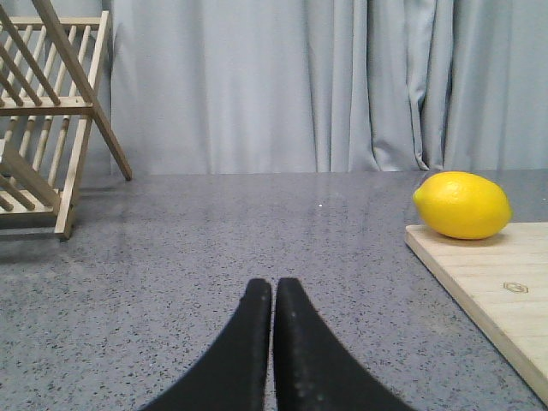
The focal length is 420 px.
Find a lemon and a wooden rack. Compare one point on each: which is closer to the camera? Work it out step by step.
Lemon: at (461, 205), depth ≈ 38.4 cm
Wooden rack: at (44, 47), depth ≈ 68.3 cm
Compare the depths: 38.4 < 68.3
Answer: lemon
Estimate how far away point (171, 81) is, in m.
0.728
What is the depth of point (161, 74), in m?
0.721
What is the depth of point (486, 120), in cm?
78.7
